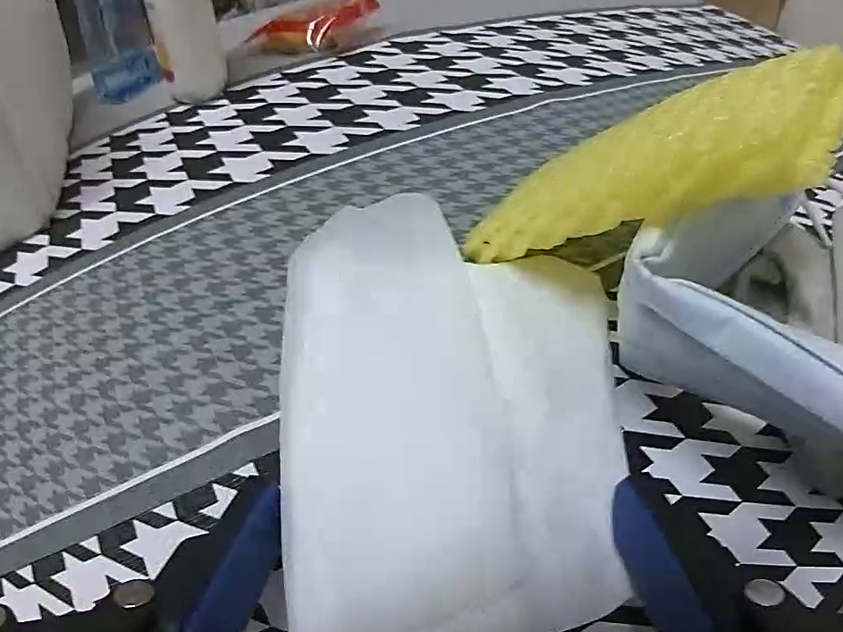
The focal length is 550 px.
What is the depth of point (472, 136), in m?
0.231
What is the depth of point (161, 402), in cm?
14.3
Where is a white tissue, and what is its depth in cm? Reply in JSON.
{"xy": [450, 437], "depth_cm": 11.6}
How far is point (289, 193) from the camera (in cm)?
20.6
